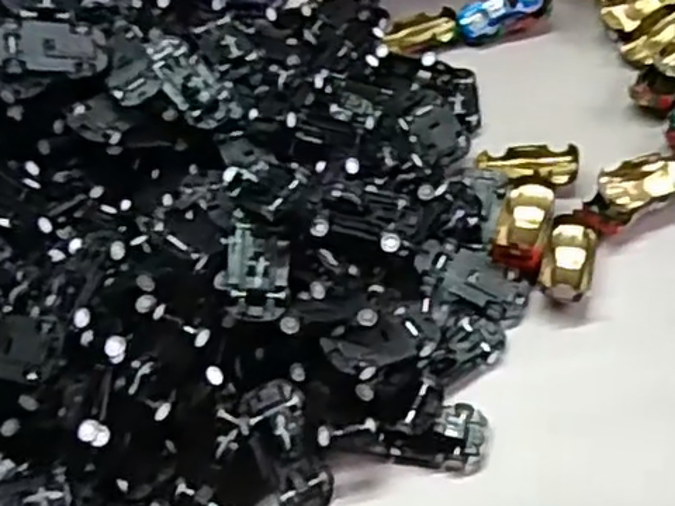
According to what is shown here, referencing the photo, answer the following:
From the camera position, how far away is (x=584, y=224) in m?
0.490

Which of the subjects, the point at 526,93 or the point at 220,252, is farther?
the point at 526,93

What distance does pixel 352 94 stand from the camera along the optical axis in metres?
0.560

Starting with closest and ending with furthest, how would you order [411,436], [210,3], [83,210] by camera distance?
1. [411,436]
2. [83,210]
3. [210,3]

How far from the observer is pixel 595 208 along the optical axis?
48.8 centimetres

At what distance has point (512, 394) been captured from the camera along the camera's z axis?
43.8 cm

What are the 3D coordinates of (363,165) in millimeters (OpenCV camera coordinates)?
(16, -54, 524)

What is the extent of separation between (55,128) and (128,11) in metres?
0.086

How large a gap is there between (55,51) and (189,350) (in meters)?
0.205

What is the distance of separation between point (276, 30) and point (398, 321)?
10.92 inches

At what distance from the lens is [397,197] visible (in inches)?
19.15

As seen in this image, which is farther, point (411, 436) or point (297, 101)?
point (297, 101)

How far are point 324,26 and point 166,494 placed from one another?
0.345 metres

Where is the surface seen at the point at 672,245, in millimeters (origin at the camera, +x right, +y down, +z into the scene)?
(195, -4, 487)

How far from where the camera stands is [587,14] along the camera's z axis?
0.606m

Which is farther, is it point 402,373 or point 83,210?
point 83,210

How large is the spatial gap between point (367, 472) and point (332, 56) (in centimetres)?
30.0

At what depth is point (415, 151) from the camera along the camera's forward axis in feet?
1.751

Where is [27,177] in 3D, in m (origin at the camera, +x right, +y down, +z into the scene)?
(-0.171, -0.043, 0.503)

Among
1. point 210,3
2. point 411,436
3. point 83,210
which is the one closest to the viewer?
point 411,436

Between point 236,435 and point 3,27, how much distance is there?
0.264 m

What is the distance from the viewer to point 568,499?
40.8 centimetres

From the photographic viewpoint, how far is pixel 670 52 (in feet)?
1.836
